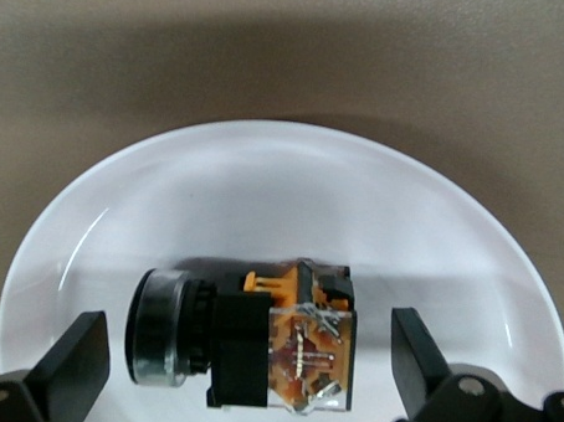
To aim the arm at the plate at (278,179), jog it 10 mm right and 49 mm up.
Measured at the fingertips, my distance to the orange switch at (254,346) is 19 mm.
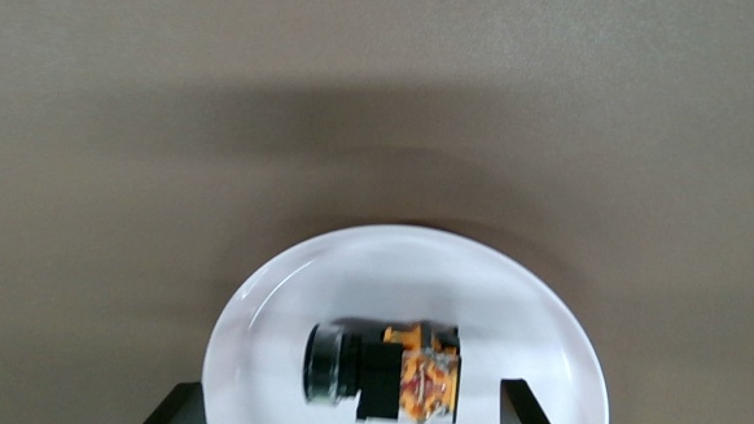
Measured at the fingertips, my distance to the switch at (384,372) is 57 mm.
